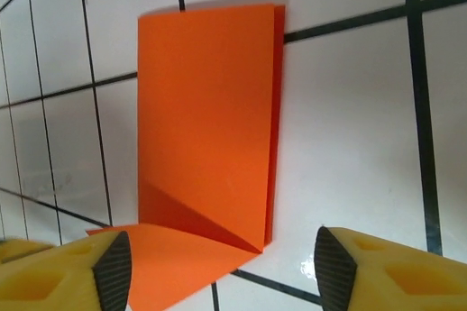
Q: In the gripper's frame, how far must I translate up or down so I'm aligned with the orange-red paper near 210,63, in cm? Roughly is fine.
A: up: 2 centimetres
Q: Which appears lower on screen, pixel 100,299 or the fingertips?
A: pixel 100,299
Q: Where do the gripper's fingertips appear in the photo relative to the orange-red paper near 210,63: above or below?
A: below
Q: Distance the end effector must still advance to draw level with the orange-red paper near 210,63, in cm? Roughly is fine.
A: 9 centimetres
